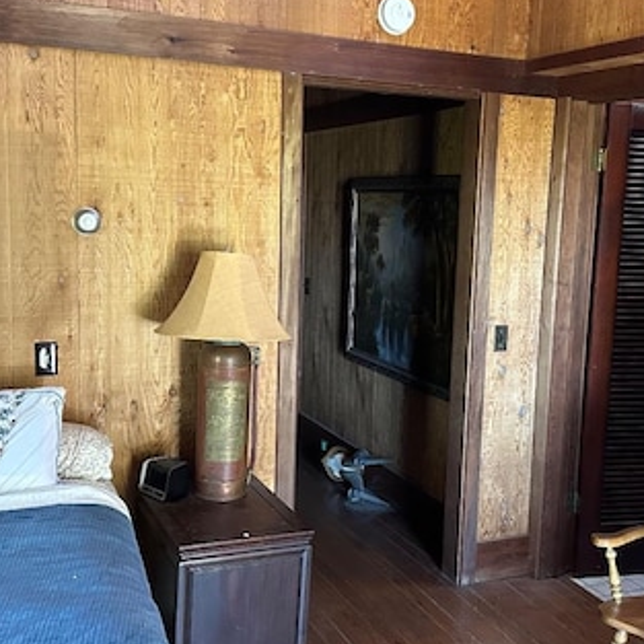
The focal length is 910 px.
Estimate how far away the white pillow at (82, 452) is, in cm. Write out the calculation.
Edges: (84, 424), (84, 481)
Physical span ~ 18.5 cm
Span in the image = 481 - 424 = 57 px
Distance from the camera = focal length * physical span / span in the image = 910 * 18.5 / 57 = 295.4 cm
